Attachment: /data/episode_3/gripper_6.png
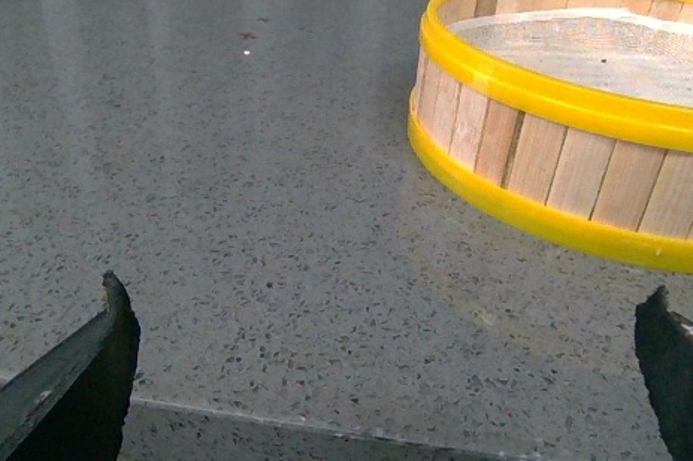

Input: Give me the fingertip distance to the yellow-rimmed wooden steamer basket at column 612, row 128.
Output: Around 15.4 cm
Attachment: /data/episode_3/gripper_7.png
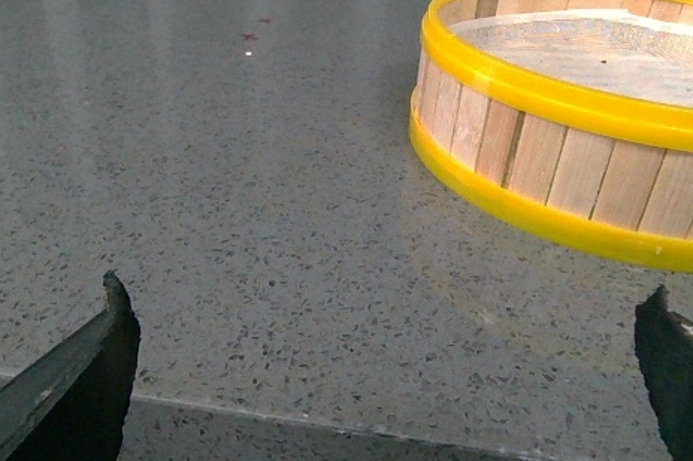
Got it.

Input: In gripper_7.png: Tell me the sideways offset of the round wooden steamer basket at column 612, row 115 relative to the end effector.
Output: Right: 9.4 cm
